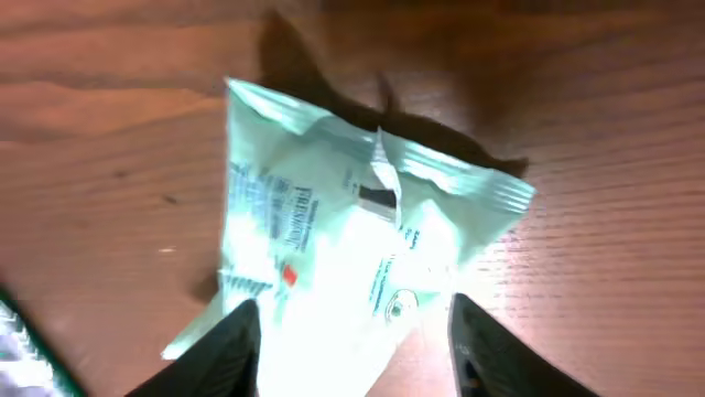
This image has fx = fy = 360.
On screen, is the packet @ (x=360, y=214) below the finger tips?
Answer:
No.
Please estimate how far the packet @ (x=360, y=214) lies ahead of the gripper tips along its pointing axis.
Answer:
10mm in the pointing direction.
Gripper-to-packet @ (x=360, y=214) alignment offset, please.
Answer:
Go 3mm right and 29mm up.
